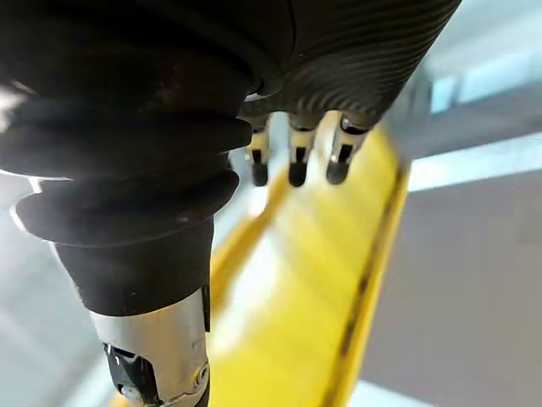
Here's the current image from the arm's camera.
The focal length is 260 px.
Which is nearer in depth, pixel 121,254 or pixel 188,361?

pixel 121,254

